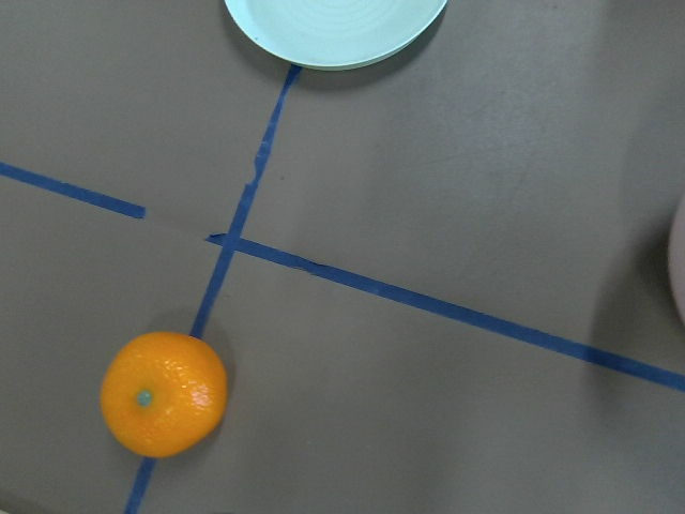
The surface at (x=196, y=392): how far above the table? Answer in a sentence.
Its height is 0.047 m.
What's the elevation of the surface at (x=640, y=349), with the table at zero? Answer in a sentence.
Its height is 0.000 m.
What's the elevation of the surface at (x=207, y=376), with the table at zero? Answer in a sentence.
Its height is 0.040 m.
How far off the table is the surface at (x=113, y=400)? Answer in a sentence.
It's 0.053 m up.
